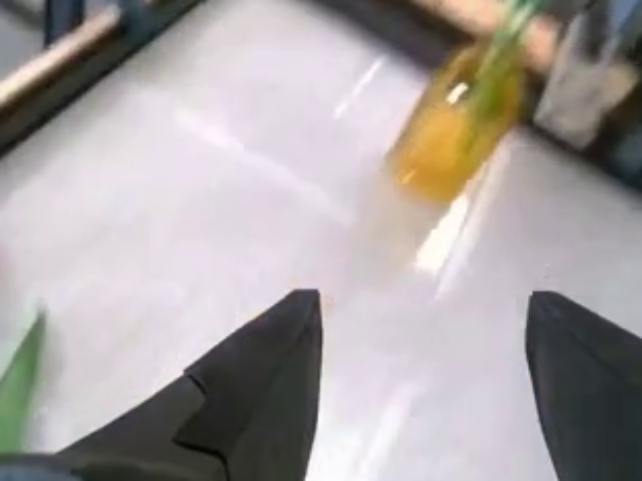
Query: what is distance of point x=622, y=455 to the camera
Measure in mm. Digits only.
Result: 74
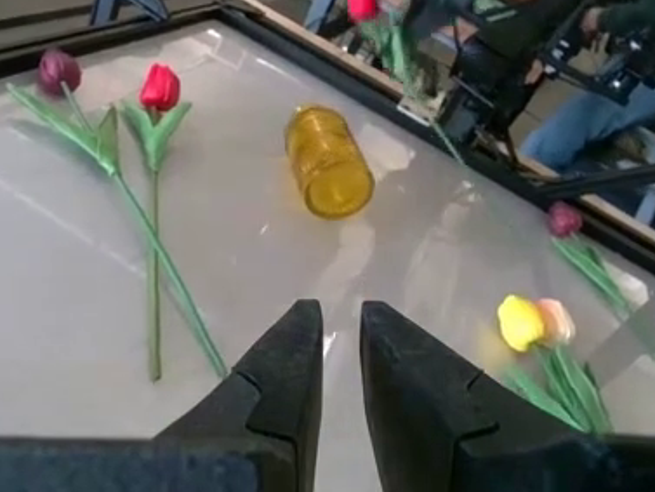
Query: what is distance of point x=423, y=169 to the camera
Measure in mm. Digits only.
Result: 675
